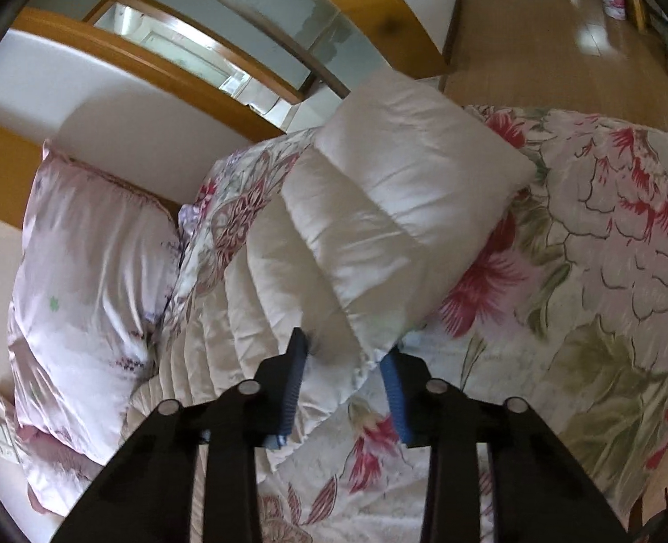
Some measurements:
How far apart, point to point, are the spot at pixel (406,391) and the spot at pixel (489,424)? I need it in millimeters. 29 mm.
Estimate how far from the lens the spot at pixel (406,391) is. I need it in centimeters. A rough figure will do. 8 cm.
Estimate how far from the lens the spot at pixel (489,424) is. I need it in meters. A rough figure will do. 0.06 m.
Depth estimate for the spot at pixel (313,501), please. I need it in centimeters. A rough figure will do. 12 cm.
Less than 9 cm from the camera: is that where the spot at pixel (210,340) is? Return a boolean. False
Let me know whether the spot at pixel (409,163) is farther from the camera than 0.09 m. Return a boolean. True
